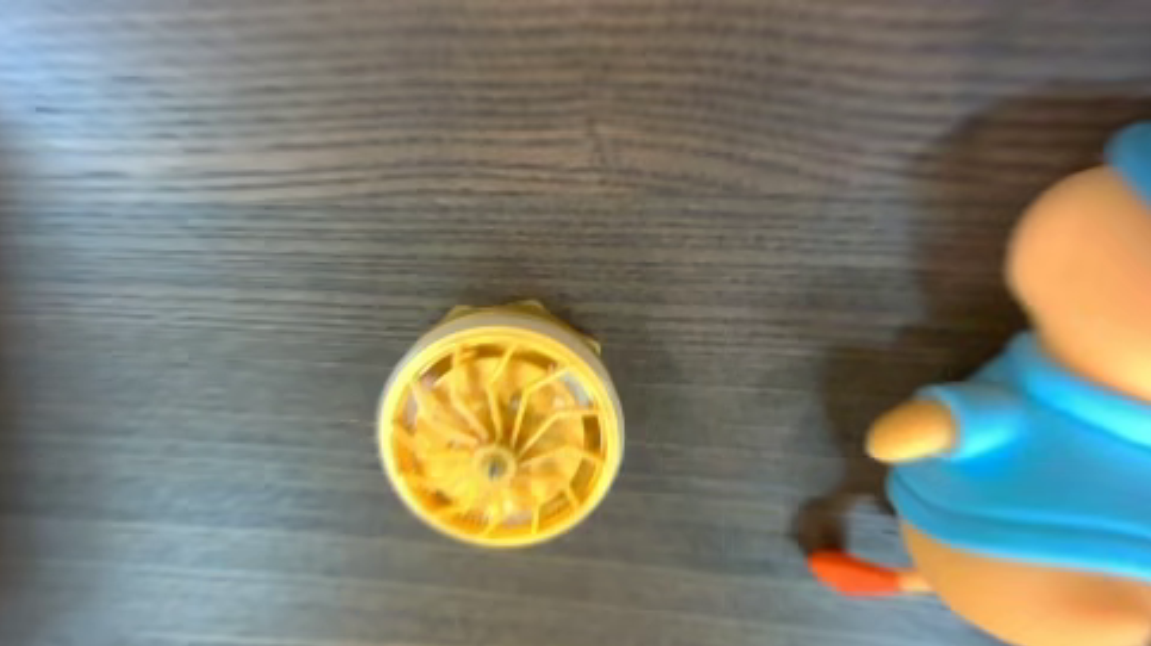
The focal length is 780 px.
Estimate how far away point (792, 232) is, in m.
0.163
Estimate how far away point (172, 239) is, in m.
0.176
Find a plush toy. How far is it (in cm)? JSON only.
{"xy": [1068, 489], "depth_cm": 13.5}
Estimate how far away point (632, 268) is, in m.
0.169
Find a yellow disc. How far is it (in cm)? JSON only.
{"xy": [501, 425], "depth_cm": 15.7}
